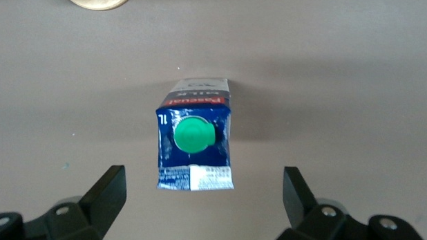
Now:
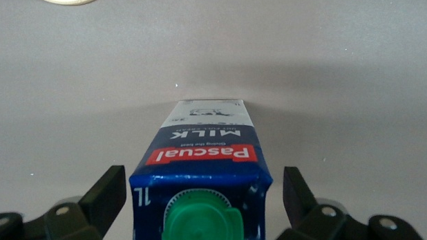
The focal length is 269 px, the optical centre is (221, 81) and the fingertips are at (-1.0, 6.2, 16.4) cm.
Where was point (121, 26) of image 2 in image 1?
[137, 25]
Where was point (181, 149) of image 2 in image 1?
[182, 99]
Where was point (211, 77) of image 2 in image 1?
[204, 63]
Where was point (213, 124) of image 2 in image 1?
[202, 90]
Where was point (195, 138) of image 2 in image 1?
[190, 95]
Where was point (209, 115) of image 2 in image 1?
[201, 85]
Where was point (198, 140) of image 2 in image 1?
[193, 96]
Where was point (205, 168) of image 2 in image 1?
[195, 106]
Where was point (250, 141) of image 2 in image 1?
[223, 96]
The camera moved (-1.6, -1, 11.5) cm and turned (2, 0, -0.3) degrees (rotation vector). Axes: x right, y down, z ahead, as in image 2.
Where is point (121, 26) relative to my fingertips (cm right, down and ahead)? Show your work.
In image 1: (137, 25)
Lens distortion: small
Corrected for the turn = (137, 25) rotated by (-2, 0, 0.3) degrees = (138, 34)
Parallax in x = 138 − 121 = 17 px
Pixels from centre = 138 − 221 = -83 px
Depth = (focal length × move right − pixels from centre × move ahead) ÷ parallax = (269 × (-1.6) − (-83) × 11.5) ÷ 17 = (-430.4 − (-954.5)) ÷ 17 = 524.1 ÷ 17 = 30.8 cm
Right of the camera = (x − centre x) × depth ÷ focal length = (121 − 221) × 30.8 ÷ 269 = -11.4 cm
Down from the camera = (y − centre y) × depth ÷ focal length = (26 − 81) × 30.8 ÷ 269 = -6.3 cm
Offset = (right, down, depth) − fingertips = (-11.4, -6.3, 30.8) − (-1.0, 6.2, 16.4) = (-10.4, -12.5, 14.4) cm
Would closing now pinch that exact spot? no
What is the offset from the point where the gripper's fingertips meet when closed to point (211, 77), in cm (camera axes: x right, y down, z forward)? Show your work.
In image 1: (204, 63)
Lens distortion: small
Corrected for the turn = (204, 63) rotated by (-2, 0, 0.3) degrees = (204, 72)
Parallax in x = 204 − 211 = -7 px, too small to triangulate
Depth by eye ≈ 30.9 cm
Right of the camera = (x − centre x) × depth ÷ focal length = (211 − 221) × 30.9 ÷ 269 = -1.1 cm
Down from the camera = (y − centre y) × depth ÷ focal length = (77 − 81) × 30.9 ÷ 269 = -0.5 cm
Offset = (right, down, depth) − fingertips = (-1.1, -0.5, 30.9) − (-1.0, 6.2, 16.4) = (-0.1, -6.7, 14.5) cm
Would closing now pinch that exact spot? no
